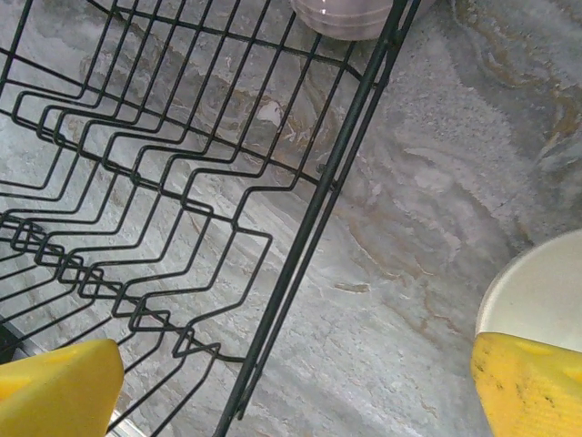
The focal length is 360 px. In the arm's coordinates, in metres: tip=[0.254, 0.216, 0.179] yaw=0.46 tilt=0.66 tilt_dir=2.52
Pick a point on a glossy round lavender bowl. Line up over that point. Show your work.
Glossy round lavender bowl: at (348, 20)
Spot straight below the gripper: (376, 298)
Gap right in the picture ~ 0.000 m
Gap up in the picture ~ 0.171 m
Picture right, in the arm's axes = (cos(yaw), sin(yaw)) = (cos(0.46), sin(0.46)) = (0.896, 0.444)
Picture up, in the arm's axes = (-sin(yaw), cos(yaw)) = (-0.444, 0.896)
Move = gap right * picture right + gap up * picture up = 0.000 * (0.896, 0.444) + 0.171 * (-0.444, 0.896) = (-0.076, 0.153) m
New position = tip + move = (0.254, 0.216) + (-0.076, 0.153) = (0.178, 0.369) m
Length of the move = sqrt((-0.076)**2 + 0.153**2) = 0.171 m
Lined up before moving (within 0.02 m)? 0.171 >= 0.02, so no
